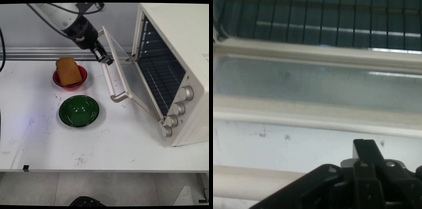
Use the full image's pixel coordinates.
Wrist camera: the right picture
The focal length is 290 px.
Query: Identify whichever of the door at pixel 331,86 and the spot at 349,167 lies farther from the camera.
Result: The door at pixel 331,86.
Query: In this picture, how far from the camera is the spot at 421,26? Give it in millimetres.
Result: 443mm.
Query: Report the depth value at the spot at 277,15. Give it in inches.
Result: 17.7in.
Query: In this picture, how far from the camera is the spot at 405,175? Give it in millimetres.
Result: 127mm.
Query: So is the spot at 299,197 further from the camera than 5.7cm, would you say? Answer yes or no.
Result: Yes.
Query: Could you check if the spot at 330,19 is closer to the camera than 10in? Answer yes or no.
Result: No.
